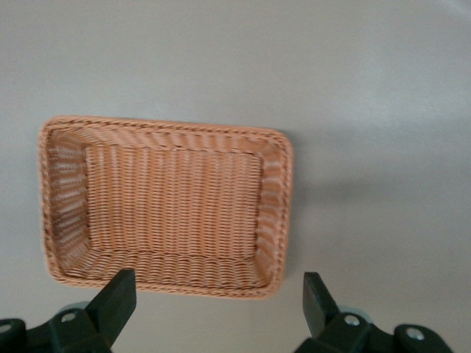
The alignment correction needed for the brown wicker basket at column 180, row 202 in the end effector's frame is 8 centimetres to the left and 0 centimetres up.
Along where the gripper points, the separation between its tips and the brown wicker basket at column 180, row 202 is 29 centimetres.
